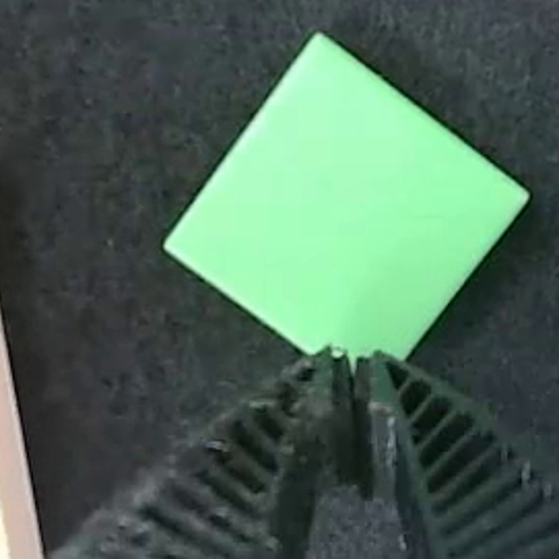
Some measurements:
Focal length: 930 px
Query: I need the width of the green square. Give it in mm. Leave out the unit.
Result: 35
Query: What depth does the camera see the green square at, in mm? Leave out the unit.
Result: 123
